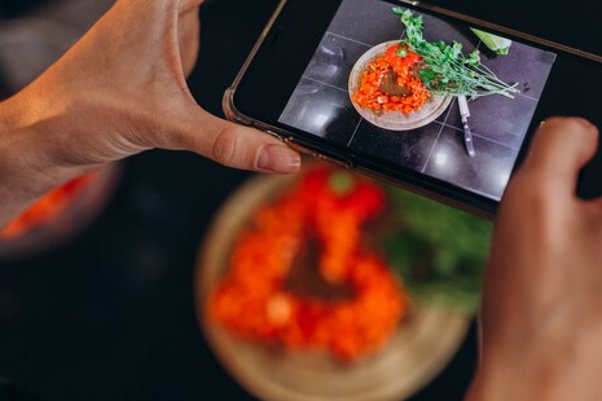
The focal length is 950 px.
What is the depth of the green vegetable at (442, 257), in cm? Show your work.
Edges: (380, 237), (485, 266)
Physical size ≈ 6.1 cm
Size in the image = √((485 − 380)² + (266 − 237)²) = 109 px
Distance from the camera = focal length × physical size / size in the image = 950 × 6.1 / 109 = 53.2 cm
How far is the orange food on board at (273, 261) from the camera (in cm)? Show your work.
Edges: (205, 304), (408, 304)
Physical size ≈ 11.5 cm
Size in the image = 408 − 205 = 203 px
Distance from the camera = focal length × physical size / size in the image = 950 × 11.5 / 203 = 53.8 cm
